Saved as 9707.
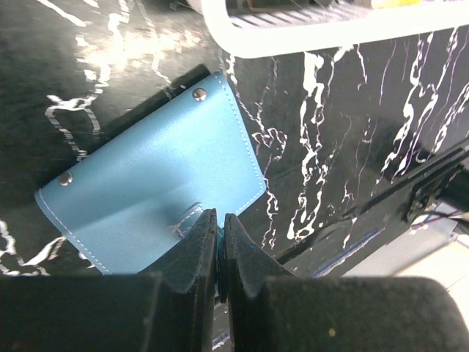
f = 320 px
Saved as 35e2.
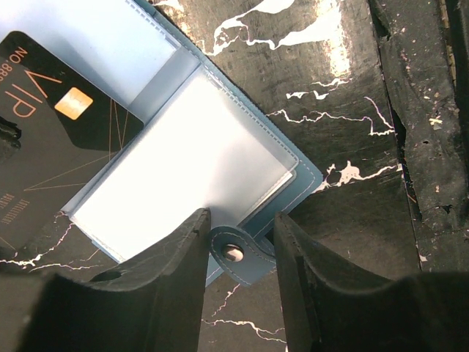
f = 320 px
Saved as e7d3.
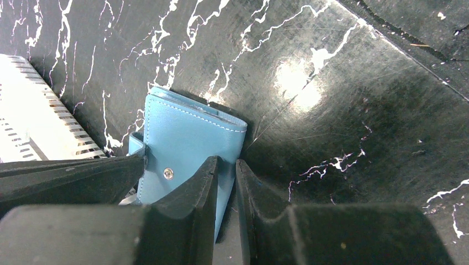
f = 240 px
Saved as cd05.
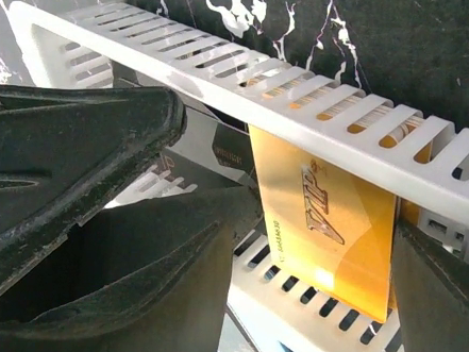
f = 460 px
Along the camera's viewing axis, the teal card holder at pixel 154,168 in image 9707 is 154 millimetres out.
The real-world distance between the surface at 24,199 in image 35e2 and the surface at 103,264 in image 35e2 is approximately 57 millimetres.
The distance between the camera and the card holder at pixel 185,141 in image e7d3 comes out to 155 millimetres.
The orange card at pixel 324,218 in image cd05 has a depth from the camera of 154 millimetres.
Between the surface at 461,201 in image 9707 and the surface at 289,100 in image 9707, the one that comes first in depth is the surface at 289,100 in image 9707.
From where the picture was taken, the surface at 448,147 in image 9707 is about 452 millimetres away.
